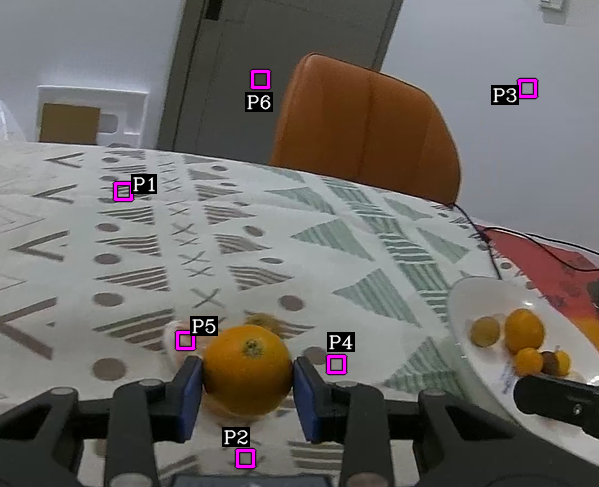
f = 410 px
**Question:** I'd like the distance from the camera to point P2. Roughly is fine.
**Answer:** Approximately 0.17 m.

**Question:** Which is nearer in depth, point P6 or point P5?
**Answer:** Point P5.

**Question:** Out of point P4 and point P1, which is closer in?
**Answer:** Point P4.

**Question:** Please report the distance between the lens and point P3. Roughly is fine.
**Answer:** Approximately 1.01 m.

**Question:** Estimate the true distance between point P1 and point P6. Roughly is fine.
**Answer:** Approximately 1.41 m.

